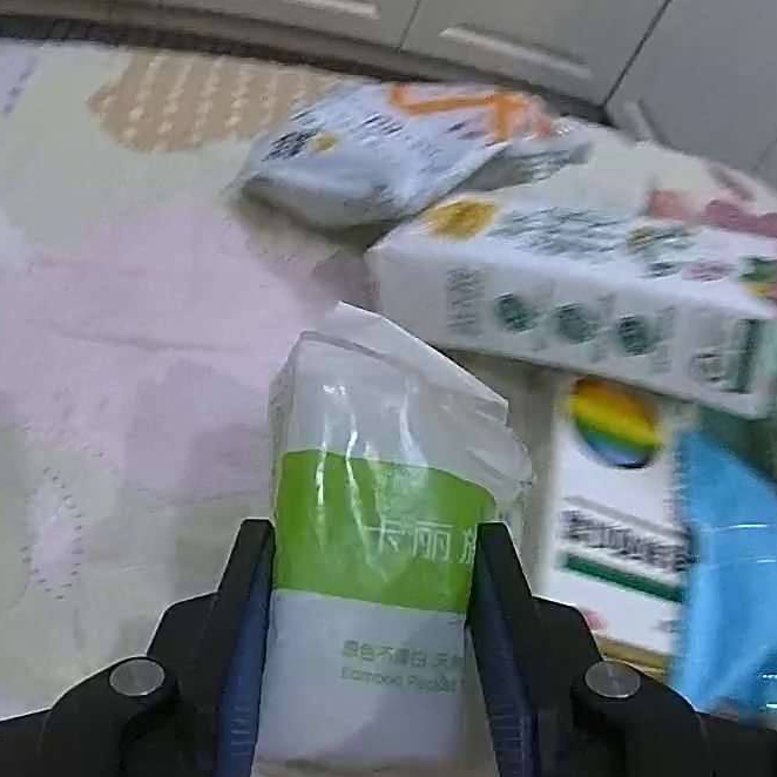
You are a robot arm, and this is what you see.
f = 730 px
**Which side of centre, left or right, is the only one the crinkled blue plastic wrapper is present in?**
right

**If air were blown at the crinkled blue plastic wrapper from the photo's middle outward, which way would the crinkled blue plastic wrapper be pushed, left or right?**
right

